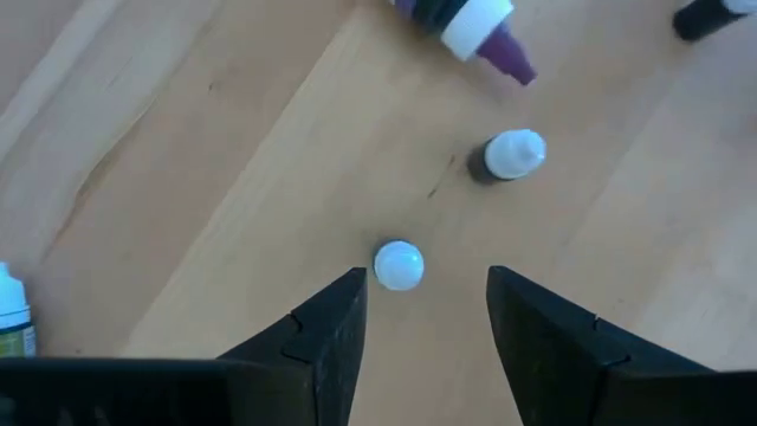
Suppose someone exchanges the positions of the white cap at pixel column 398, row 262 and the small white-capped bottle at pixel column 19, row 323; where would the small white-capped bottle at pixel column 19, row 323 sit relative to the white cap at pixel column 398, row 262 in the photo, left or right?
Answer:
right
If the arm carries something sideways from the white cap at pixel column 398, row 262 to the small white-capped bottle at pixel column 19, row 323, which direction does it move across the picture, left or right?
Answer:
left
